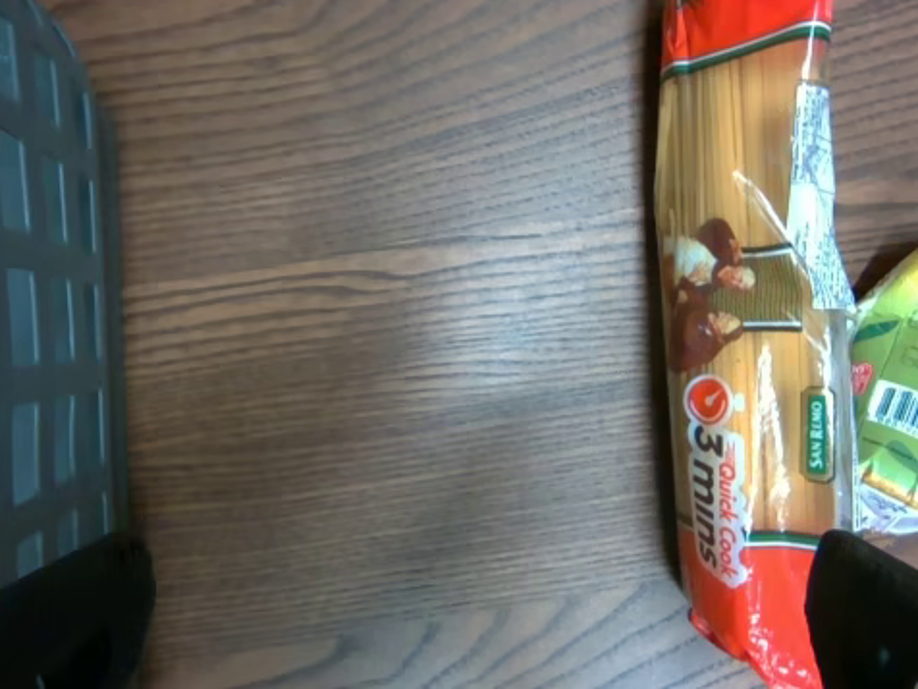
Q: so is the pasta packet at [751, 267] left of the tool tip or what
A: nope
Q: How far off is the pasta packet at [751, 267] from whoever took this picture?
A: 224 mm
